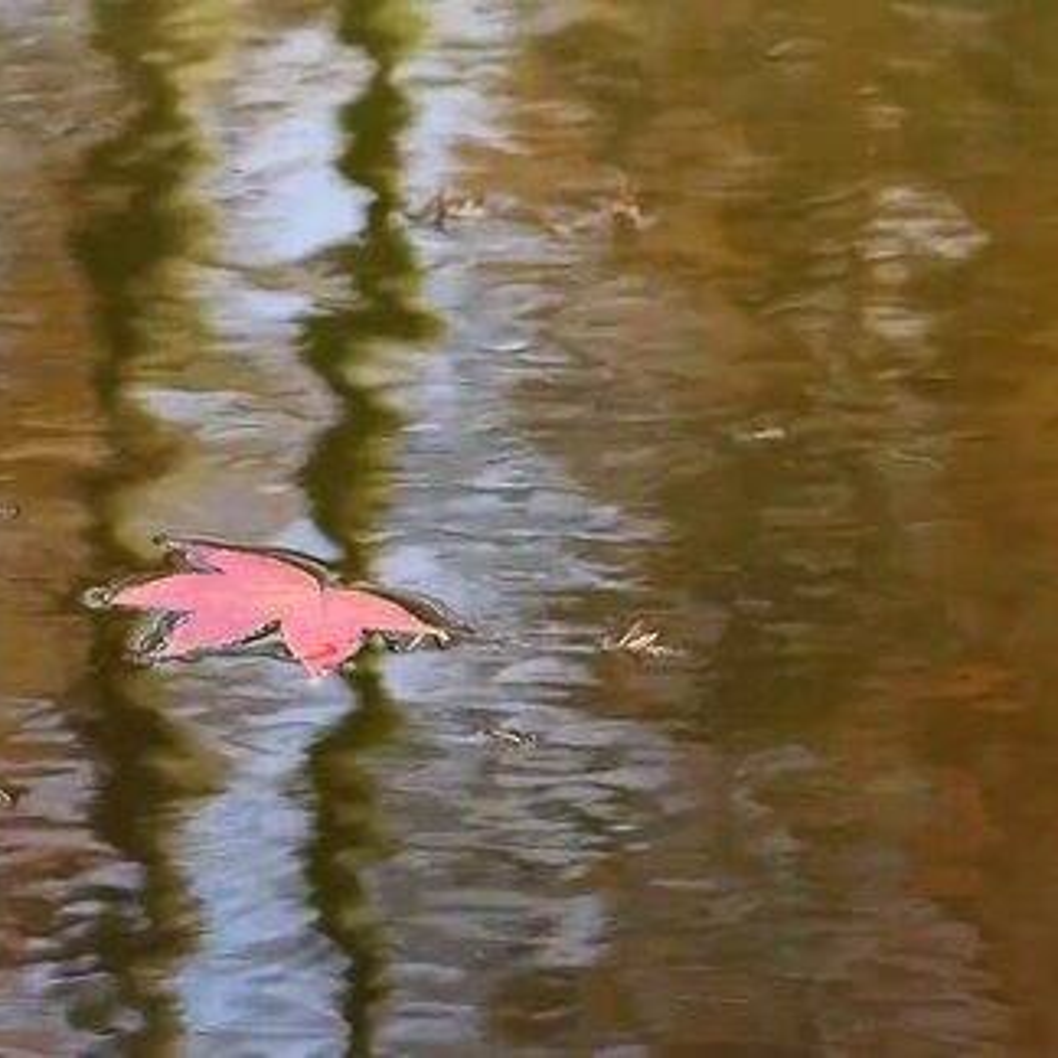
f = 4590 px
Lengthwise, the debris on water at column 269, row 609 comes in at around 0.11 metres.
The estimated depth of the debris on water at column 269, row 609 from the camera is 1.32 metres.
